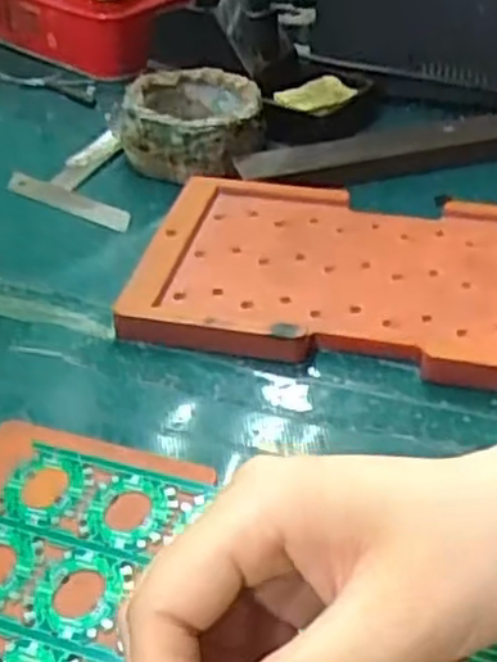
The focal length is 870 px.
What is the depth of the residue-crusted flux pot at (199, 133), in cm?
55.1
